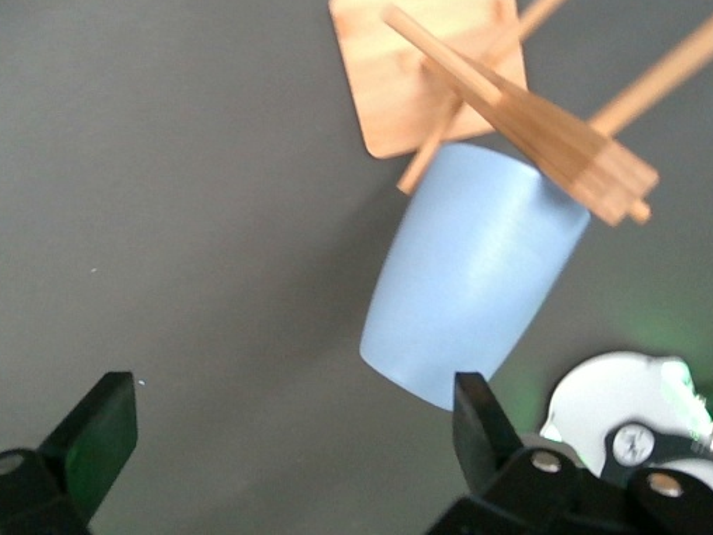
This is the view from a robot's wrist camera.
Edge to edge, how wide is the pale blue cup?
approximately 7 cm
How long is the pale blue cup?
approximately 11 cm
